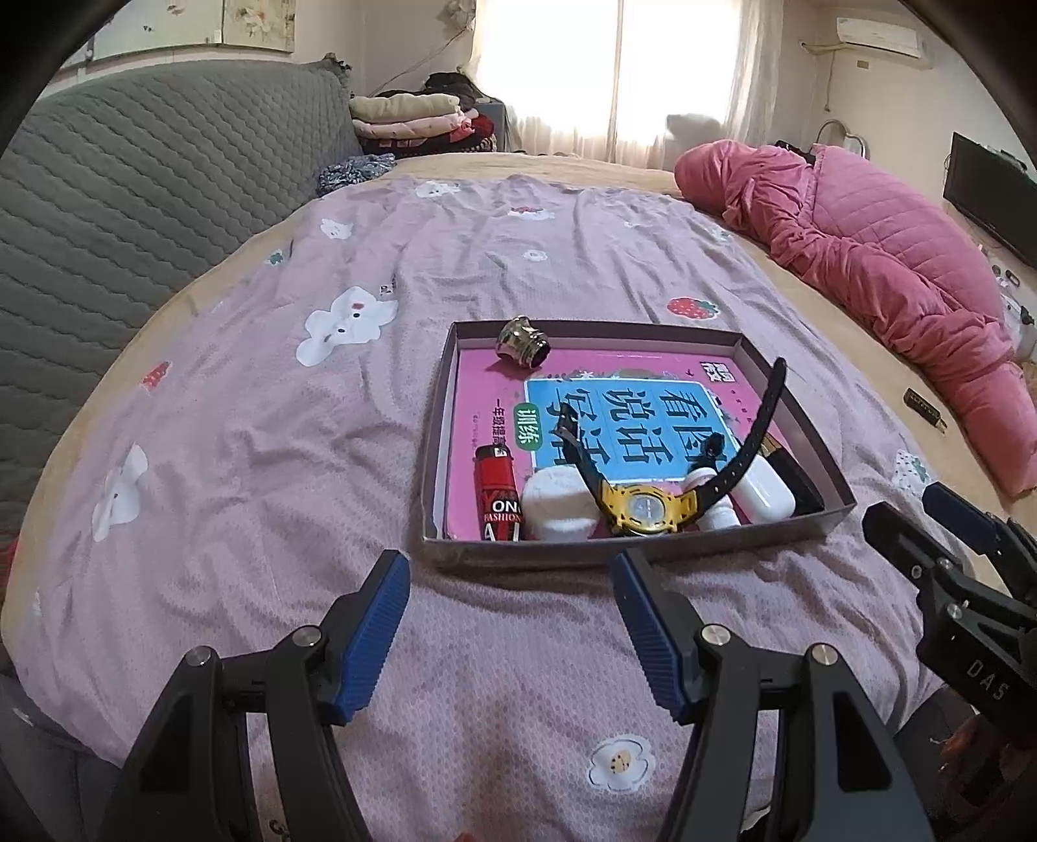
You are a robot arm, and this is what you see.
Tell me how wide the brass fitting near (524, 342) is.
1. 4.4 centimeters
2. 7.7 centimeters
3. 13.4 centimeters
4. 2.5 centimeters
1
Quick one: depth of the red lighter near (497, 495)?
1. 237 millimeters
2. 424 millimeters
1
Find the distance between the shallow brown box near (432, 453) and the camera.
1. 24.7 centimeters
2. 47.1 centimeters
1
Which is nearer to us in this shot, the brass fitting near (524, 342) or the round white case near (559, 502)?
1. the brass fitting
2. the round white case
2
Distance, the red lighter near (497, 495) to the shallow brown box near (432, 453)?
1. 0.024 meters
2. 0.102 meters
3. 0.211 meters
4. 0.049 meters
4
